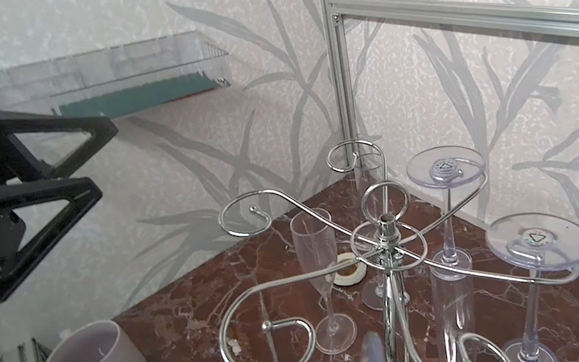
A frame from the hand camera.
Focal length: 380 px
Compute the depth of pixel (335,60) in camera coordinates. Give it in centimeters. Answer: The camera is 91.6 cm from pixel (335,60).
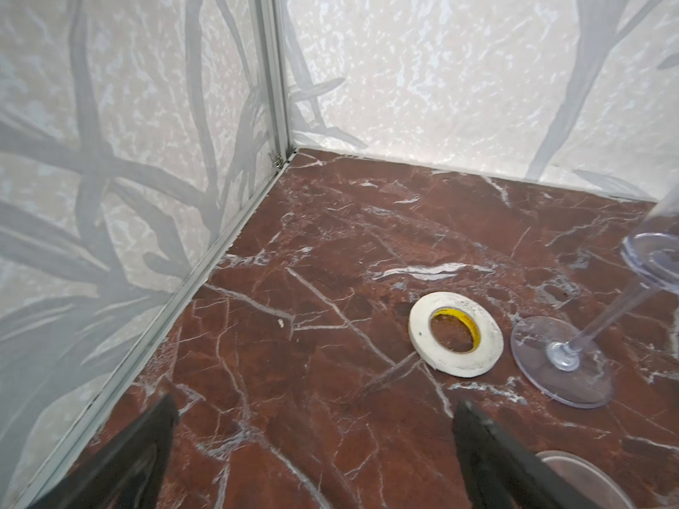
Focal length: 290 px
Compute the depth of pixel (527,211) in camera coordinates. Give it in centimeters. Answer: The camera is 37.6 cm from pixel (527,211).
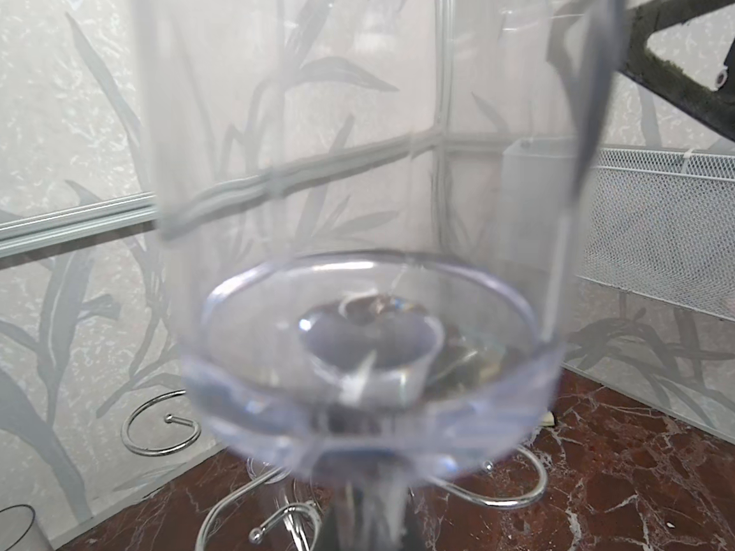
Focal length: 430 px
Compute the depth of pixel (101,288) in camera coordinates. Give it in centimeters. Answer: The camera is 57.6 cm from pixel (101,288).
